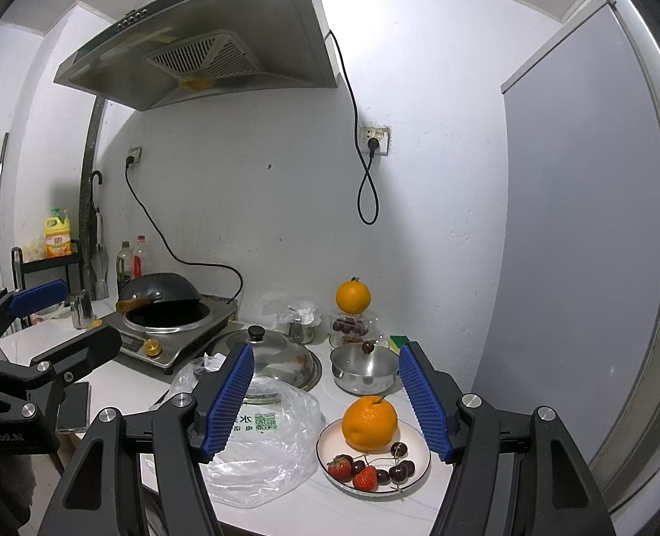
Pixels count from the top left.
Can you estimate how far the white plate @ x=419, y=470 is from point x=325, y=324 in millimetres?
About 565 millimeters
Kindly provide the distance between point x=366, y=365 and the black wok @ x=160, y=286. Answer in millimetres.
About 619 millimeters
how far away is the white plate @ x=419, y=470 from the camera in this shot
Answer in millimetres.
About 323 millimeters
